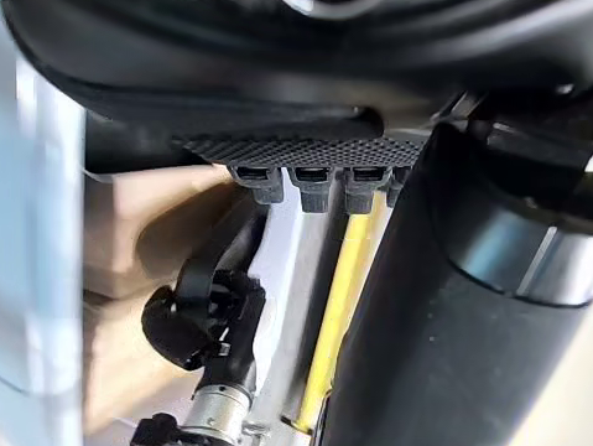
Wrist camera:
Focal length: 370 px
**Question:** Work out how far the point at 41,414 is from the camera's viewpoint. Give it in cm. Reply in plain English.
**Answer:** The z-distance from the camera to the point at 41,414 is 36 centimetres.

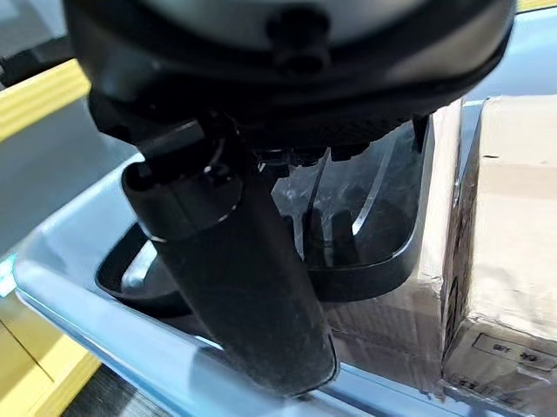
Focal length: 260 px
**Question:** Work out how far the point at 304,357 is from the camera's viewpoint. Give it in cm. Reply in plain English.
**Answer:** The z-distance from the camera to the point at 304,357 is 7 centimetres.

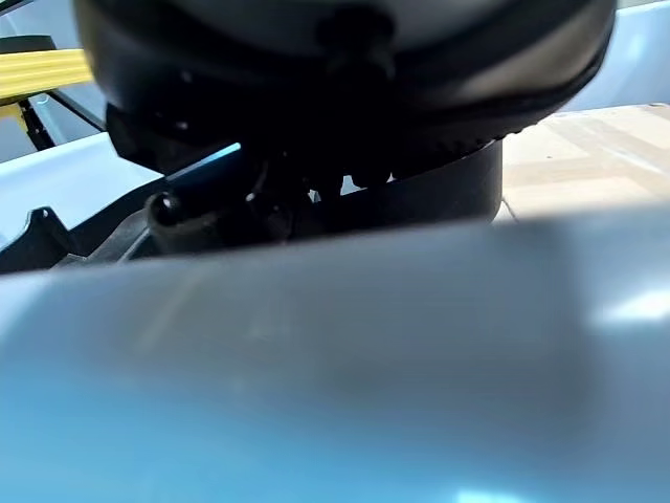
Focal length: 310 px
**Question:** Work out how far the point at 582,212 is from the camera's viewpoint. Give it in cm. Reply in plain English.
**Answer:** The z-distance from the camera to the point at 582,212 is 7 centimetres.

